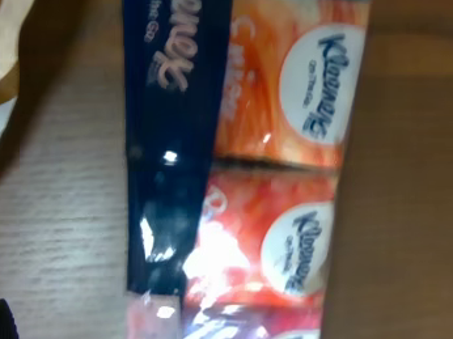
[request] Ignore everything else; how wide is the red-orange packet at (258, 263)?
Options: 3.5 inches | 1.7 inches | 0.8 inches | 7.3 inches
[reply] 1.7 inches
